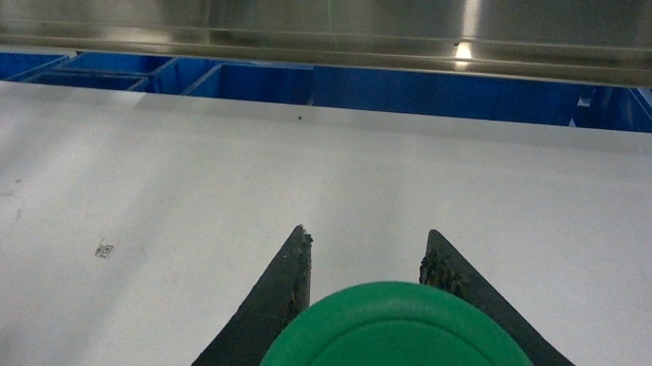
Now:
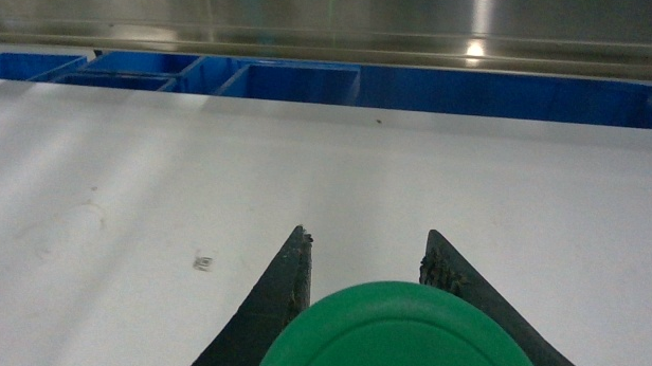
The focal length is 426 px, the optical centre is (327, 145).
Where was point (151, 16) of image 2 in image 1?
[77, 17]
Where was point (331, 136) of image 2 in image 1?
[255, 134]
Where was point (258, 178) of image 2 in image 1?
[176, 174]
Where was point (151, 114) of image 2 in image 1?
[88, 113]
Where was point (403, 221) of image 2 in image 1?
[305, 216]
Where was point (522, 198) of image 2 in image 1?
[425, 194]
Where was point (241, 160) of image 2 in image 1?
[164, 157]
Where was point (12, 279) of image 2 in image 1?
out of view
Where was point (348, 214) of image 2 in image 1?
[254, 209]
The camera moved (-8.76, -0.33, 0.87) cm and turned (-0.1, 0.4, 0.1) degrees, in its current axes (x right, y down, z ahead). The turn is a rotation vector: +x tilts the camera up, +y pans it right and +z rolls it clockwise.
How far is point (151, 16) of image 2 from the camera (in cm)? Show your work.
Same point in image 1: (77, 17)
Lens distortion: small
Without the rotation = (77, 17) rotated by (0.1, -0.4, -0.1) degrees = (73, 16)
Shift in x = 73 - 151 = -78 px
Pixels from centre = 73 - 327 = -254 px
Depth = (focal length × move right - pixels from centre × move ahead) / shift = (426 × (-8.76) - (-254) × 0.87) / (-78) = (-3731.76 - (-220.98)) / (-78) = -3510.78 / (-78) = 45.0 cm
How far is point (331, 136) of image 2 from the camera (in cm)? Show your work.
Same point in image 1: (255, 134)
Lens distortion: small
Without the rotation = (255, 134) rotated by (0.1, -0.4, -0.1) degrees = (252, 133)
Shift in x = 252 - 331 = -79 px
Pixels from centre = 252 - 327 = -75 px
Depth = (focal length × move right - pixels from centre × move ahead) / shift = (426 × (-8.76) - (-75) × 0.87) / (-79) = (-3731.76 - (-65.25)) / (-79) = -3666.51 / (-79) = 46.4 cm
